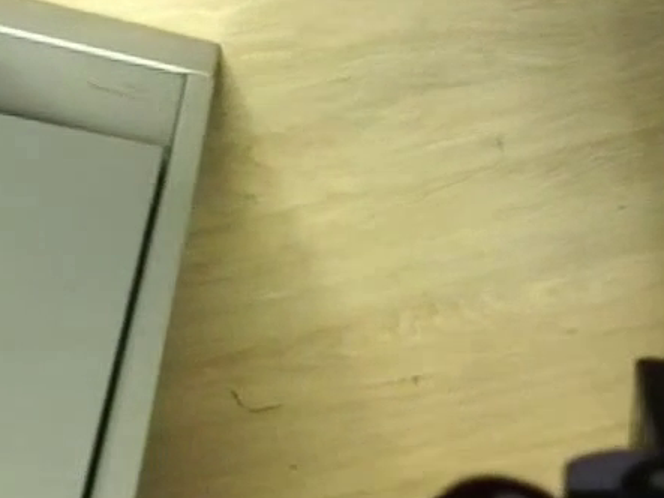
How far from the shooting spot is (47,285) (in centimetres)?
48.1

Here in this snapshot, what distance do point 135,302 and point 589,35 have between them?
35.4cm

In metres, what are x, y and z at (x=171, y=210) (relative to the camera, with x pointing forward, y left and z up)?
(0.540, 0.073, 0.017)

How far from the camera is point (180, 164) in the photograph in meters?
0.58

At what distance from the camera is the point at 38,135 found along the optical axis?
0.56 metres

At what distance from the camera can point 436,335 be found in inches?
33.44

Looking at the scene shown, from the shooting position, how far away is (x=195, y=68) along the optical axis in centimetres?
66.9

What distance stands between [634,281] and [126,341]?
18.49 inches

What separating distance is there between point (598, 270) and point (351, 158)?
20.9cm

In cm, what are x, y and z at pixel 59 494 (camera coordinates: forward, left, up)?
(40.5, 9.4, -8.7)

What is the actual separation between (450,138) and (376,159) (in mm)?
51

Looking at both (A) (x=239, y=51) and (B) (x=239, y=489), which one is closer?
(A) (x=239, y=51)

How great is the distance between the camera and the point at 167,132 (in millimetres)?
604

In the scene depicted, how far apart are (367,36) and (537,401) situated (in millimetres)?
355

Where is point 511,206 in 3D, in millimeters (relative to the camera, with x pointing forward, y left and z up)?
(776, -128, 31)

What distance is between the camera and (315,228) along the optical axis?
2.586ft

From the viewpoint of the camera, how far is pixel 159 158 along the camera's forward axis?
572 mm

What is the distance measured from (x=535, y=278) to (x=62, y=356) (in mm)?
444

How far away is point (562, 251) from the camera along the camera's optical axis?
0.80 meters
